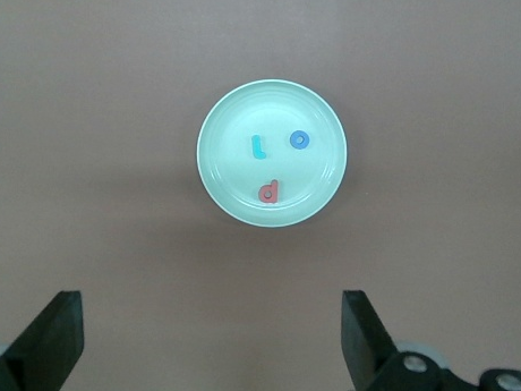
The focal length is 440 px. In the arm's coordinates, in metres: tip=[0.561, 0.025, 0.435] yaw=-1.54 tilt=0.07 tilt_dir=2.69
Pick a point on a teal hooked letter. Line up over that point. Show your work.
Teal hooked letter: pixel (258, 154)
Going straight down, the gripper lands at: (244, 132)
Offset right in the picture ≈ 0.019 m
Offset up in the picture ≈ -0.031 m
Picture right, in the arm's axes = (cos(yaw), sin(yaw)) = (cos(-1.54), sin(-1.54)) = (0.031, -1.000)
Picture up, in the arm's axes = (-sin(yaw), cos(yaw)) = (1.000, 0.031)
Move = offset right · picture right + offset up · picture up = 0.019 · (0.031, -1.000) + (-0.031) · (1.000, 0.031) = (-0.030, -0.020) m
New position = tip + move = (0.561, 0.025) + (-0.030, -0.020) = (0.531, 0.005) m
Distance to move = √((-0.030)² + (-0.020)²) = 0.036 m
Lined up before the move (within 0.02 m)? 0.036 ≥ 0.02, so no
